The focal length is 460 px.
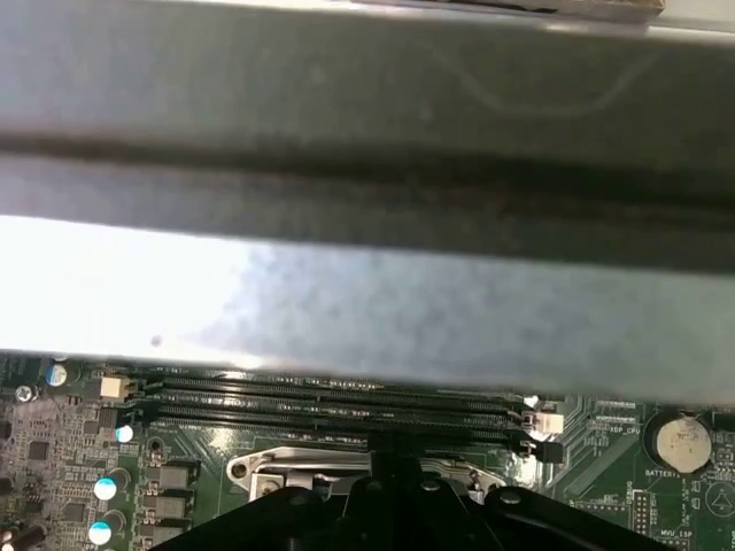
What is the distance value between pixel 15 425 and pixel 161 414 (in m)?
0.056

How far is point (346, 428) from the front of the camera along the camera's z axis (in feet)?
0.552

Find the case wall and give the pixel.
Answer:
(368,229)

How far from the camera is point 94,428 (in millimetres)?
169

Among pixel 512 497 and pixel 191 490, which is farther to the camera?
pixel 191 490

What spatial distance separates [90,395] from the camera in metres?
0.170

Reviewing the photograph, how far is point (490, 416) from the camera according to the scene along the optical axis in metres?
0.166

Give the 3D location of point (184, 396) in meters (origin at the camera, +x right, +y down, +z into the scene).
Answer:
(-0.068, 0.043, 0.169)

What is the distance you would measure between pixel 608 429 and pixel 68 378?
0.204m

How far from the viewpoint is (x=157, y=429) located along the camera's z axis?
17.0 cm

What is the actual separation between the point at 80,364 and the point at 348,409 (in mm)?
102

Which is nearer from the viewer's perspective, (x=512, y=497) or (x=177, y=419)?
(x=512, y=497)

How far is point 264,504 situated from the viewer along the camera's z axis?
101 millimetres

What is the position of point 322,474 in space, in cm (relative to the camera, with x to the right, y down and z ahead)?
(-1.6, 7.0, 16.3)

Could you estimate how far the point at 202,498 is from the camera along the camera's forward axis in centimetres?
16.7

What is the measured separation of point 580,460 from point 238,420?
0.424 feet

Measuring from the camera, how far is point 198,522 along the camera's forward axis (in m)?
0.166
